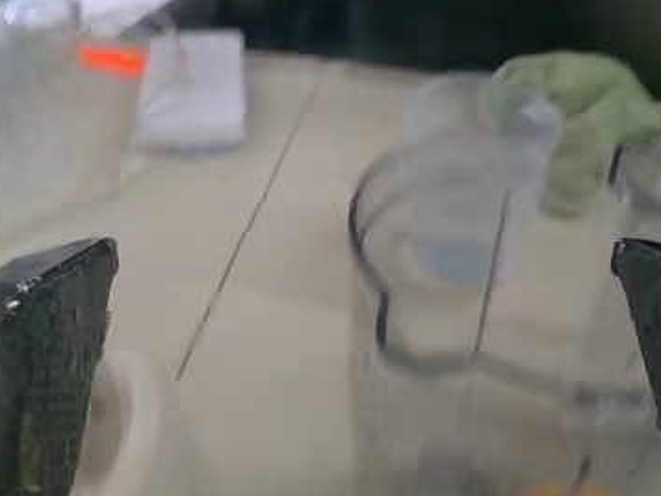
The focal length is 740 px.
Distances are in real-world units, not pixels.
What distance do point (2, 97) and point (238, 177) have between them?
181mm

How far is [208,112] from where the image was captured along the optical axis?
1.865 ft

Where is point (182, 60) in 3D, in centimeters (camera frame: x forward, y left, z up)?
(63.2, 13.1, 16.5)

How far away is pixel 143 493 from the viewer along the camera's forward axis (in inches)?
7.83

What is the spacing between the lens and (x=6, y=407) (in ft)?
0.208

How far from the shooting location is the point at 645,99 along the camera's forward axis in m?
0.653

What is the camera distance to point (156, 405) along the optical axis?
0.215 m

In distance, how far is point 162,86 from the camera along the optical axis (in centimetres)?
59.4

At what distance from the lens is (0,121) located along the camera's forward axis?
1.723 ft

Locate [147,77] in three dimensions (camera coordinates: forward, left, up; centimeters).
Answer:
(60.3, 15.4, 14.4)

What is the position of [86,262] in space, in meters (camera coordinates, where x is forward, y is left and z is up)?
(0.087, 0.030, -0.002)

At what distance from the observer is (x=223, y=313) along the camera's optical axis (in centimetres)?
43.4

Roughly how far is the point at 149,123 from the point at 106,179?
57 mm

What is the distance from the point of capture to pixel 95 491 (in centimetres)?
18.6

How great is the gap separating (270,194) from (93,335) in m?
0.439
